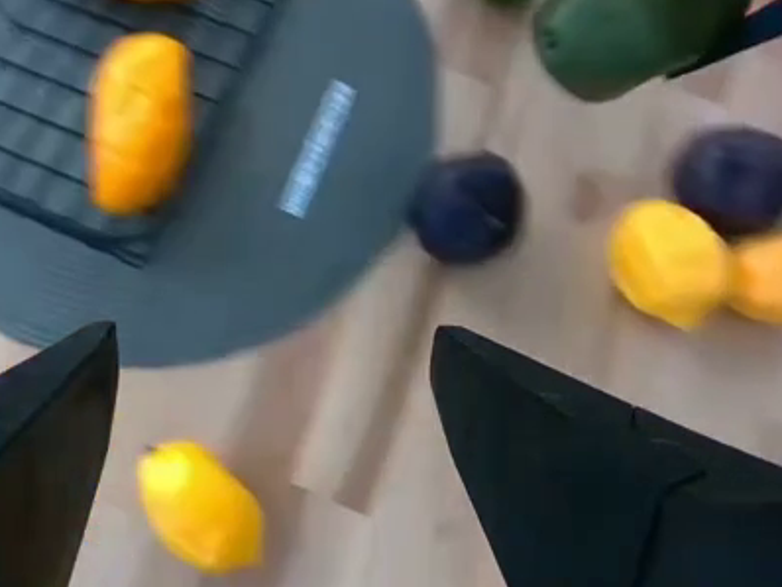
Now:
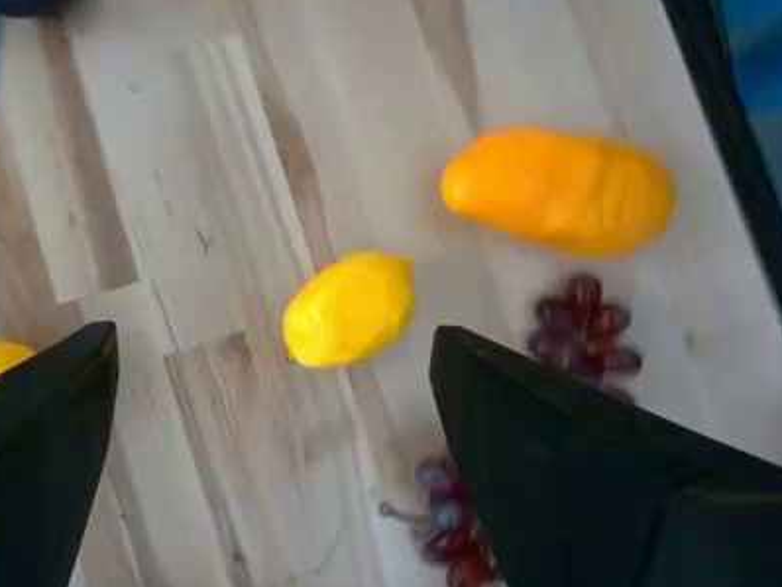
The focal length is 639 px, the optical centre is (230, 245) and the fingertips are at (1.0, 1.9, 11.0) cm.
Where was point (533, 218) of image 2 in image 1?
out of view
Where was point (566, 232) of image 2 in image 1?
out of view
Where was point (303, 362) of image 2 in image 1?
out of view
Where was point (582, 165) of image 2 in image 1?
out of view
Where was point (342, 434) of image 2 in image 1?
out of view
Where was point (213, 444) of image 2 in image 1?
out of view
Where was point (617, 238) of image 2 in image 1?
out of view
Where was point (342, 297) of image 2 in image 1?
out of view
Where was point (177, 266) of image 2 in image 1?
[406, 528]
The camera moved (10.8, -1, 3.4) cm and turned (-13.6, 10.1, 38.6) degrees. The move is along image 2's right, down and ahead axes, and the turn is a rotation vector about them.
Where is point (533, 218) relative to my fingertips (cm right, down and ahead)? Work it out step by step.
In image 1: out of view, so can't triangulate
Estimated depth ≈ 29.2 cm
Right of the camera = (x - centre x) × depth / focal length = (533 - 230) × 29.2 / 639 = 13.8 cm
Down from the camera = (y - centre y) × depth / focal length = (218 - 245) × 29.2 / 639 = -1.2 cm
Offset = (right, down, depth) - fingertips = (13.8, -1.2, 29.2) - (1.0, 1.9, 11.0) = (12.8, -3.1, 18.2) cm
Is that point where the fingertips would close? no
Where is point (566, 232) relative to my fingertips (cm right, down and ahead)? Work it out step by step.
In image 1: out of view, so can't triangulate
Estimated depth ≈ 29.1 cm
Right of the camera ≈ 15.5 cm
Down from the camera ≈ -0.6 cm
Offset = (right, down, depth) - fingertips = (15.5, -0.6, 29.1) - (1.0, 1.9, 11.0) = (14.5, -2.5, 18.1) cm
Is that point where the fingertips would close? no
